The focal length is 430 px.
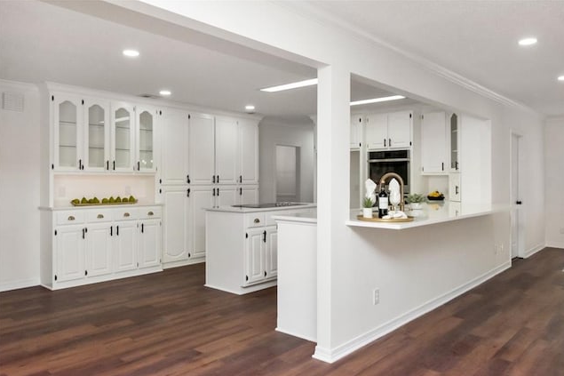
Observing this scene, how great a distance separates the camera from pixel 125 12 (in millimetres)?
2197

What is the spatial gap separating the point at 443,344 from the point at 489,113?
348 cm

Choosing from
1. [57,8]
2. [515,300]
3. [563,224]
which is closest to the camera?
[57,8]

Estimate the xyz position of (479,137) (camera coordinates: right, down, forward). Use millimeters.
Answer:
(2596, -667, 5730)

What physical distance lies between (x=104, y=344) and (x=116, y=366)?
48cm

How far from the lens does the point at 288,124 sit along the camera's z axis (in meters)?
8.52

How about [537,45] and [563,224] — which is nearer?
[537,45]

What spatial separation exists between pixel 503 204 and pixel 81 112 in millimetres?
5602

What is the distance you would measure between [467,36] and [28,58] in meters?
3.81

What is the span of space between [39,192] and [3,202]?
393 mm

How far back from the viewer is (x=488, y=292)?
16.2 ft

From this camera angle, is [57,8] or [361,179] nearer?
[57,8]

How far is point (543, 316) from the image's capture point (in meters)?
4.03

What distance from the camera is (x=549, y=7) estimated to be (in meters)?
2.82

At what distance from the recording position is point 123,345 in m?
3.29

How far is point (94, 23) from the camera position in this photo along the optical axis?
313 centimetres

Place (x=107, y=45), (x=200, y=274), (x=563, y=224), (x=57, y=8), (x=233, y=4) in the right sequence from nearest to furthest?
(x=233, y=4) < (x=57, y=8) < (x=107, y=45) < (x=200, y=274) < (x=563, y=224)

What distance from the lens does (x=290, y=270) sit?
3593mm

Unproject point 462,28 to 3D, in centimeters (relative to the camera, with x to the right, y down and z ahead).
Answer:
(133, -117, 320)

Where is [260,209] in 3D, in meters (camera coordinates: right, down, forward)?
(-0.24, 0.24, 4.91)

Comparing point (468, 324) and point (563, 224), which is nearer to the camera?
point (468, 324)

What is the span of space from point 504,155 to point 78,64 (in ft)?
18.0

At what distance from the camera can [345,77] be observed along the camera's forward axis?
10.5ft
